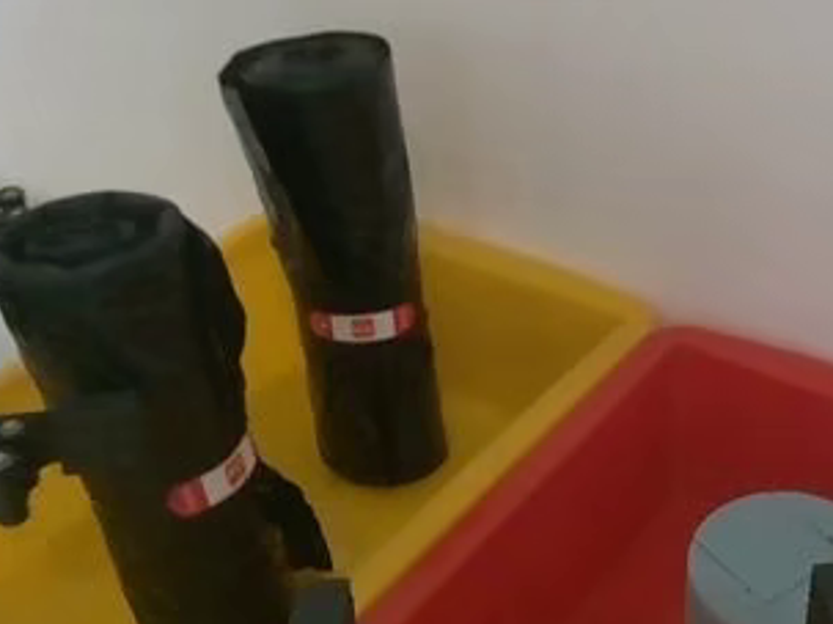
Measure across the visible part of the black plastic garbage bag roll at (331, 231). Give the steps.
True size ≈ 15.0 cm
Edges: (300, 36), (372, 481)
Size in pixels = √((372 - 300)² + (481 - 36)²) = 451 px
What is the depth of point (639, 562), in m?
0.354
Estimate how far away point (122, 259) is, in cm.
23.6
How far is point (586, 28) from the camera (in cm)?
31.6
